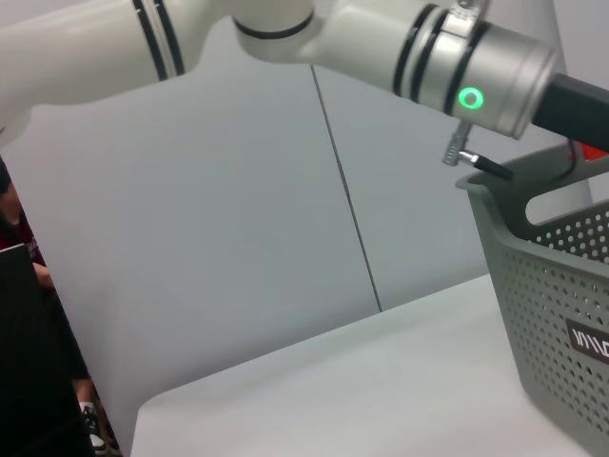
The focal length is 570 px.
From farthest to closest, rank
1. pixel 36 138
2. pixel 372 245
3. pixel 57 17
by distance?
pixel 372 245 > pixel 36 138 > pixel 57 17

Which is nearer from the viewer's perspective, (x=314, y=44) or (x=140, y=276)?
(x=314, y=44)

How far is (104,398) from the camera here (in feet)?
2.530

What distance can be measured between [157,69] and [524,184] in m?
0.322

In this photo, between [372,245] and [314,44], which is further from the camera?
[372,245]

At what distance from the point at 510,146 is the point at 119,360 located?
61.9cm

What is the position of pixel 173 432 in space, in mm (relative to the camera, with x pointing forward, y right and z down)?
(635, -149, 220)

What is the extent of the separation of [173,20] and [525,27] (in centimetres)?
61.0

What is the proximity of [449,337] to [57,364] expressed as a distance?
467 millimetres

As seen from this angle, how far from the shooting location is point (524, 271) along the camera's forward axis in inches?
15.93

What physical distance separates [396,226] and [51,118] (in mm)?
472

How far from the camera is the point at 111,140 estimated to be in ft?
2.400

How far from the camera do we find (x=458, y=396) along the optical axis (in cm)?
53.1

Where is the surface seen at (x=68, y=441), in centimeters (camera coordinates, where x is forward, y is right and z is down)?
(72.1, -30.0, 26.0)

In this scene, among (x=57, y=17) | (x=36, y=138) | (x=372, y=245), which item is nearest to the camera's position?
(x=57, y=17)

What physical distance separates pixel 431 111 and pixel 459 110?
17.50 inches

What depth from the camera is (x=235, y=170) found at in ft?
2.520

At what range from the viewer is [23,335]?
2.207 feet

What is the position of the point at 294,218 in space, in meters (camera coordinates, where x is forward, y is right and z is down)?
(0.794, -0.022, -0.018)

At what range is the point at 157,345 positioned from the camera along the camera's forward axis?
777 millimetres

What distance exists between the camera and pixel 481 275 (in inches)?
33.56

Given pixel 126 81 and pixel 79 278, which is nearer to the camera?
pixel 126 81

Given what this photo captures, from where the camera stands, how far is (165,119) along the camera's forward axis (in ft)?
2.428
